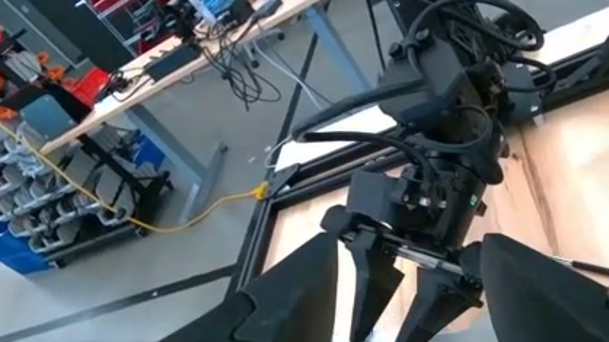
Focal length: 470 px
<question>Check the photo: how much farther is the surface at [25, 99] than the surface at [544, 182]?</question>
<answer>1.97 meters</answer>
<question>what's the real distance the surface at [181, 262] to the surface at [134, 153]</question>
<answer>1.09 meters</answer>
<question>How far does the surface at [181, 262] lie from the point of view of this shot?</question>
<answer>2.59 meters</answer>
<question>Of the surface at [99, 141] and the surface at [213, 72], which lies nearer to the camera?</question>
<answer>The surface at [99, 141]</answer>
